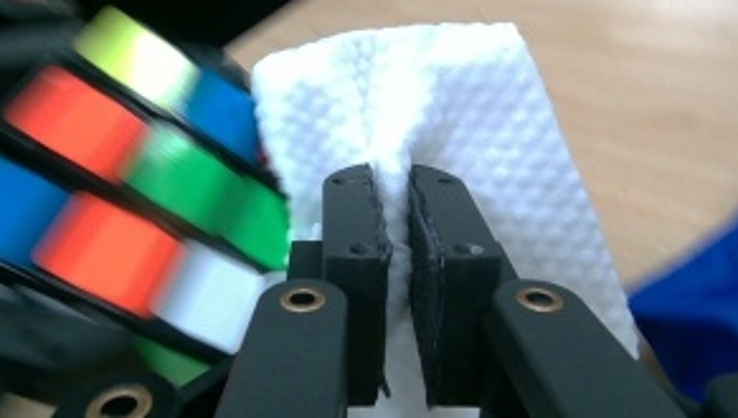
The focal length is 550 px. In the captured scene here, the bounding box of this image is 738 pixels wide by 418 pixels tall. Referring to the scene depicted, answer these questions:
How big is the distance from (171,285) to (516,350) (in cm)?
5.5

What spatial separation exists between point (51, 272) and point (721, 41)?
1.096ft

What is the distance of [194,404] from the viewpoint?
58 mm

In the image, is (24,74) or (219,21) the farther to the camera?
(219,21)

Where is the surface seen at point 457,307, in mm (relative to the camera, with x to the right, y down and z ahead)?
(12, 13, 75)

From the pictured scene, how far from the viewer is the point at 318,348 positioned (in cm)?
6.1

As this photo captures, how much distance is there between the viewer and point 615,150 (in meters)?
0.263

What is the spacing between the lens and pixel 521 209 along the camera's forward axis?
11.0 cm

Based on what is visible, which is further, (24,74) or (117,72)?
(24,74)

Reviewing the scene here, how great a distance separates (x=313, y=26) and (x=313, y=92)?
40.4 centimetres

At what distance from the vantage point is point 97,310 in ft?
0.271

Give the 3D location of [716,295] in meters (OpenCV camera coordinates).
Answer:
(0.104, 0.026, 0.171)

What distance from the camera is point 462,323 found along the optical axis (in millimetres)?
76

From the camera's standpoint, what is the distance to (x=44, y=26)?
0.135 meters

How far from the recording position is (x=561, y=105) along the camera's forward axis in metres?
0.299

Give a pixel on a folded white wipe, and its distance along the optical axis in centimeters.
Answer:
(440, 117), 10.8 centimeters

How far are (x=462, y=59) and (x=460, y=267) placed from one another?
0.048m

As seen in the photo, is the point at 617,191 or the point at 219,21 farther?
the point at 219,21
